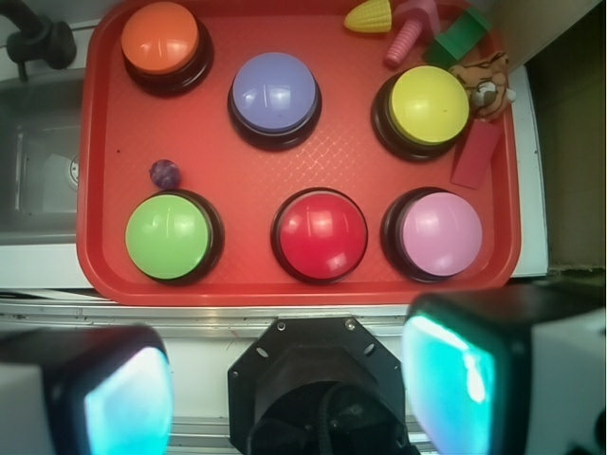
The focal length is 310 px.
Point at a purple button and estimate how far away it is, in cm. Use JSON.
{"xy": [275, 85], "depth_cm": 26.0}
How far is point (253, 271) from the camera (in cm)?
28.6
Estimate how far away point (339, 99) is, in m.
0.296
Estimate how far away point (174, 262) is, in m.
0.256
